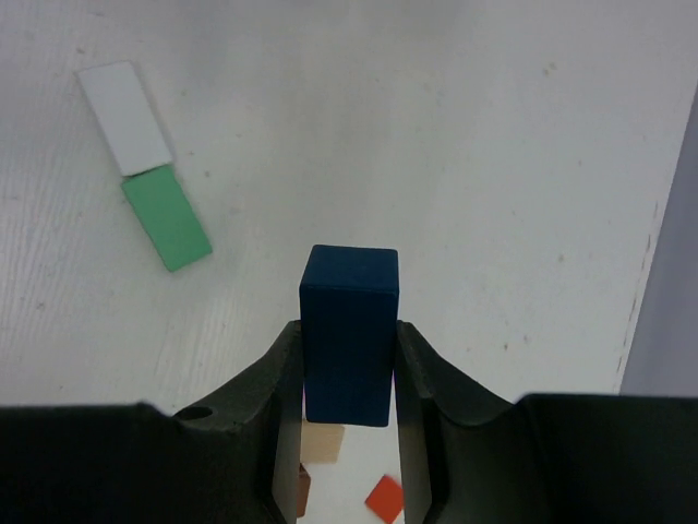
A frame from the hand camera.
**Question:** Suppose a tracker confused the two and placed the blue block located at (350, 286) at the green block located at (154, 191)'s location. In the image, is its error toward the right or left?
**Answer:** left

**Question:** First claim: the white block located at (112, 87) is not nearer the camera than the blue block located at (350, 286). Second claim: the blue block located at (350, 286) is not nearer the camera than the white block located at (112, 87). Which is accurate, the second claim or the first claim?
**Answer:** the first claim

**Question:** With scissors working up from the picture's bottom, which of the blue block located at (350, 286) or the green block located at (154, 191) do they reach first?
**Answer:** the blue block

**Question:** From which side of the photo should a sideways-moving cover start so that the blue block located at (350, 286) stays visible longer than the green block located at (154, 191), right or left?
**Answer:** left

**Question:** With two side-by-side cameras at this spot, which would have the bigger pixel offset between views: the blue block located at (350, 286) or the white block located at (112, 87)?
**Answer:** the blue block

